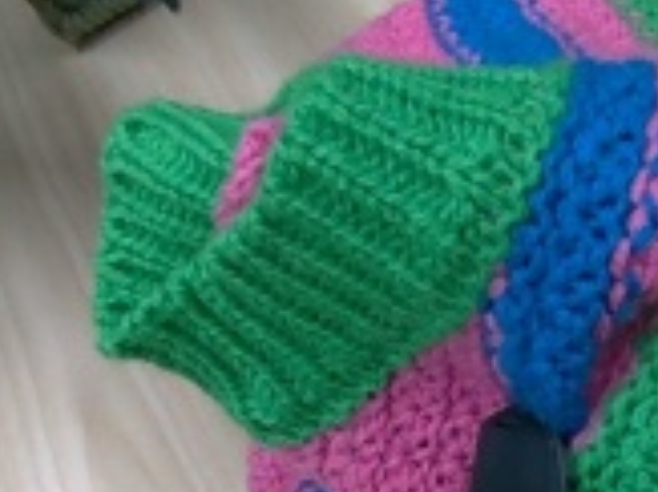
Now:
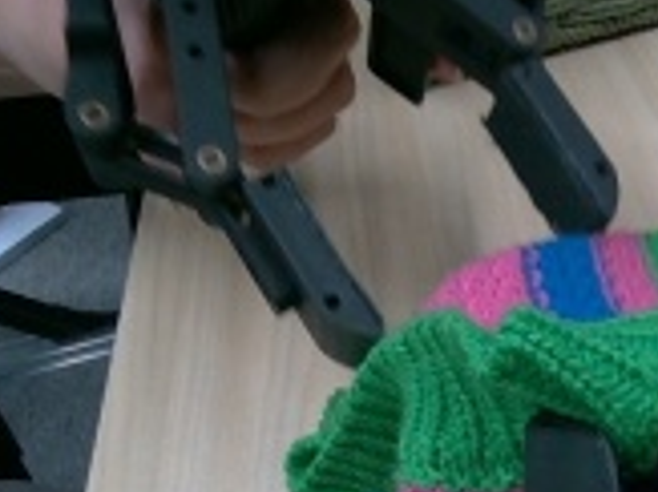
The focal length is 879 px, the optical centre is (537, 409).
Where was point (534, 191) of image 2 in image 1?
moved
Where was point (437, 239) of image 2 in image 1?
hidden
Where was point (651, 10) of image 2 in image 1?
out of view
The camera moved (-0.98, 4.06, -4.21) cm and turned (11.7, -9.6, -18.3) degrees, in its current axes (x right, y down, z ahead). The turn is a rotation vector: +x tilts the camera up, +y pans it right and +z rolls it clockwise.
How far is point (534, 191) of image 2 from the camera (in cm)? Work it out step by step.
Same point in image 1: it moved, so can't triangulate
Estimated depth ≈ 19.9 cm
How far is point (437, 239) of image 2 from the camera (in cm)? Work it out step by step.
Same point in image 1: hidden, so can't triangulate
Estimated depth ≈ 27.9 cm
